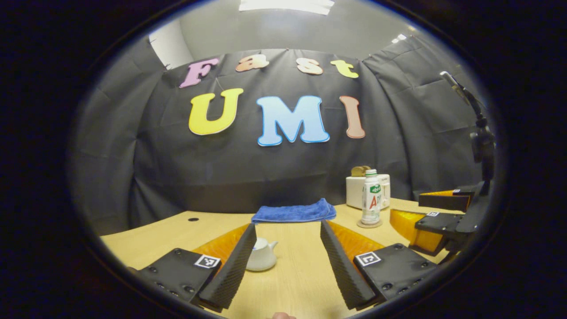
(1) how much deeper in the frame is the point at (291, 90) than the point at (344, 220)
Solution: 296 millimeters.
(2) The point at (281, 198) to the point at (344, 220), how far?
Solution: 343 millimeters.
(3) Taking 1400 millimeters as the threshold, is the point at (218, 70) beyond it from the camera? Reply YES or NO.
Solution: NO.
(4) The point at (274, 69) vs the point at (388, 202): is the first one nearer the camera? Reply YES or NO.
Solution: NO.
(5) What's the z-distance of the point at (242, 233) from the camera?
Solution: 114 millimeters.
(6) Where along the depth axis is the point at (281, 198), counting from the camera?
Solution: 707 millimeters.
